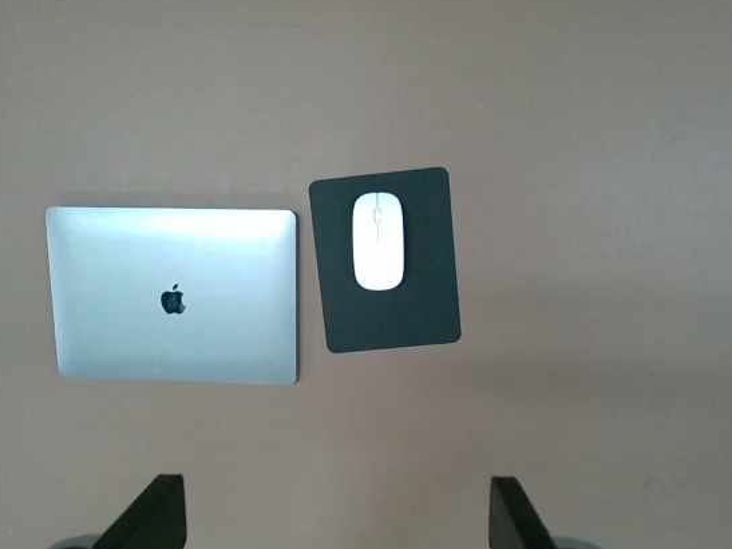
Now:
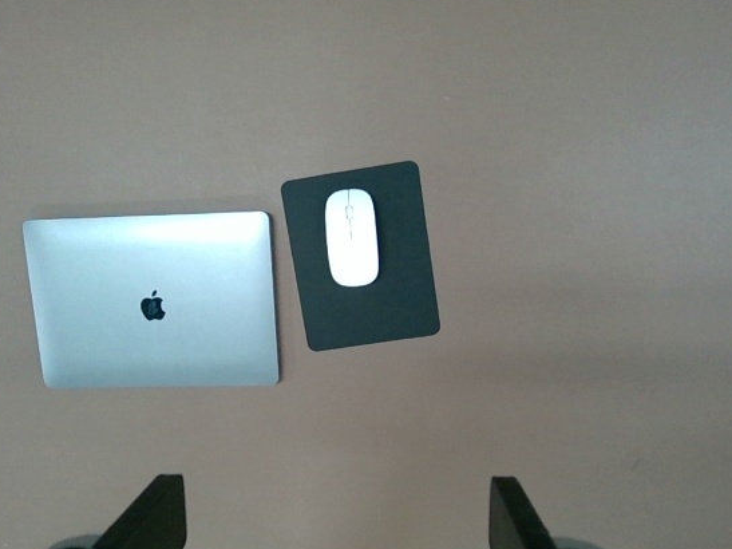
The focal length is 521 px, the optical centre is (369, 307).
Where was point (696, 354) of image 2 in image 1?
[714, 374]
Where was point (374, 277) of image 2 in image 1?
[398, 282]
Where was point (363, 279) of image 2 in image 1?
[387, 283]
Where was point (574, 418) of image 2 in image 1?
[590, 432]
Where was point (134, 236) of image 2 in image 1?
[158, 228]
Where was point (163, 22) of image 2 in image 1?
[199, 14]
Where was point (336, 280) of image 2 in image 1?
[360, 283]
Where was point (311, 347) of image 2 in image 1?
[330, 349]
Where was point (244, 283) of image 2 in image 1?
[266, 281]
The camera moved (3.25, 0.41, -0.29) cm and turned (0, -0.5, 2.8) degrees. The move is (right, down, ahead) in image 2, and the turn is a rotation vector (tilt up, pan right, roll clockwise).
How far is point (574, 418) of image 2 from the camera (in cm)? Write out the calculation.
Same point in image 1: (590, 432)
Lens distortion: small
Without the rotation = (590, 432) rotated by (0, 0.5, -2.8) degrees = (601, 421)
Disparity in x = 601 - 574 = 27 px
Pixels from centre = 601 - 369 = 232 px
Depth = (focal length * move right - pixels from centre * move ahead) / disparity = (521 * 3.25 - 232 * (-0.29)) / 27 = (1693.25 - (-67.28)) / 27 = 1760.53 / 27 = 65.2 cm
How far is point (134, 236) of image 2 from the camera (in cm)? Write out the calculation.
Same point in image 1: (158, 228)
Lens distortion: small
Without the rotation = (158, 228) rotated by (0, 0.5, -2.8) degrees = (160, 239)
Disparity in x = 160 - 134 = 26 px
Pixels from centre = 160 - 369 = -209 px
Depth = (focal length * move right - pixels from centre * move ahead) / disparity = (521 * 3.25 - (-209) * (-0.29)) / 26 = (1693.25 - 60.61) / 26 = 1632.64 / 26 = 62.8 cm
